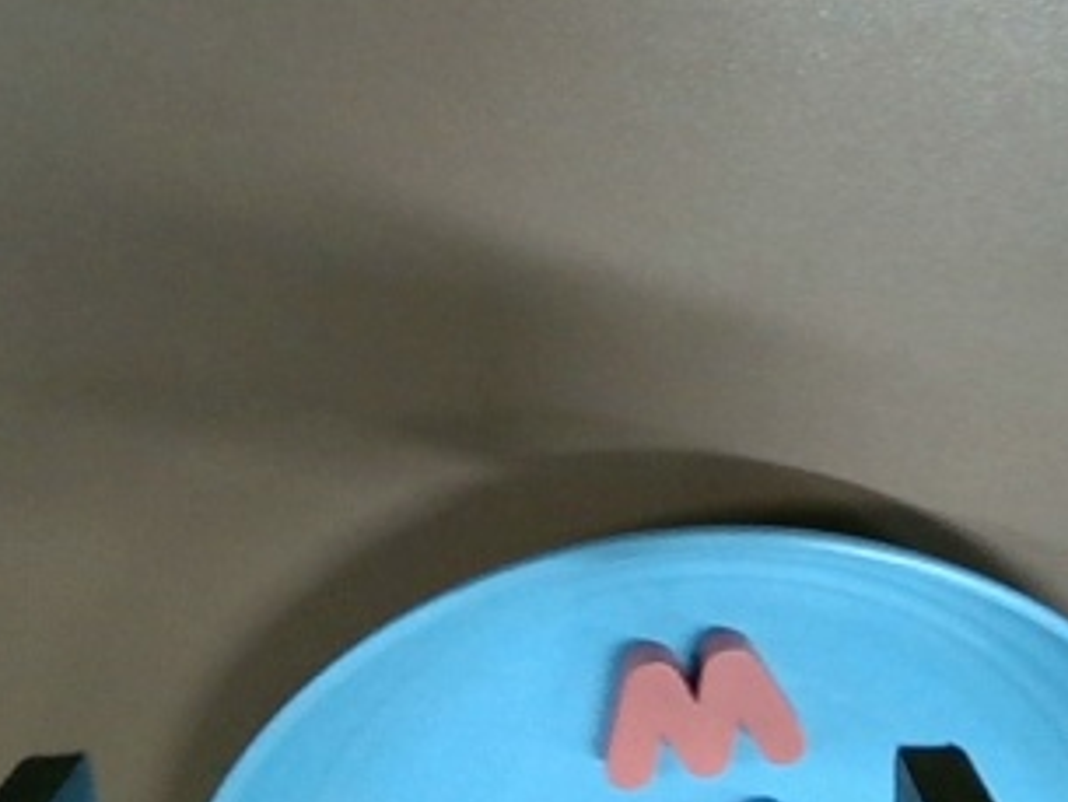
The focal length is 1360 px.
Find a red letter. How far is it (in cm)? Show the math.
Position in the image: (733, 698)
Endpoints: (613, 720), (782, 692)
Size in the image = √((782 - 613)² + (720 - 692)²) = 171 px
True size ≈ 3.0 cm
Depth = focal length · true size / size in the image = 1360 · 3.0 / 171 = 23.9 cm
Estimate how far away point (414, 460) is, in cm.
23.6
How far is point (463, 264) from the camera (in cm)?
22.6
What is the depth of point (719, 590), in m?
0.234
